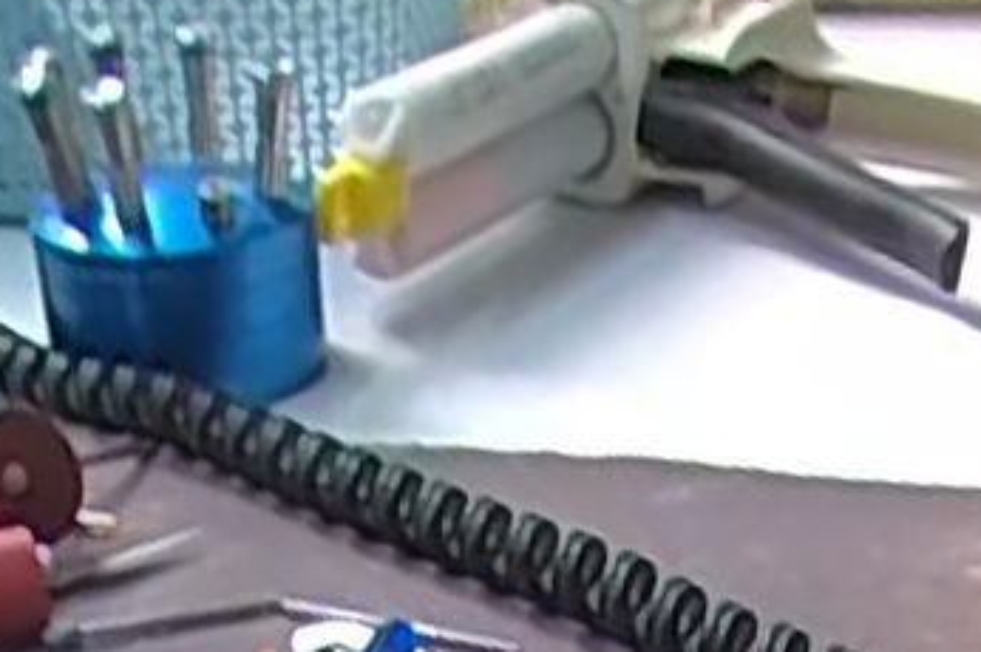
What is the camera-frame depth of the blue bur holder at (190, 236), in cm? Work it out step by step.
Opposite edges: (180, 27), (178, 378)
True span parallel to the image plane ≈ 7.4 cm
Span in the image = √((180 - 178)² + (378 - 27)²) = 351 px
Focal length ≈ 2130 px
Distance from the camera = focal length × true span / span in the image = 2130 × 7.4 / 351 = 44.9 cm
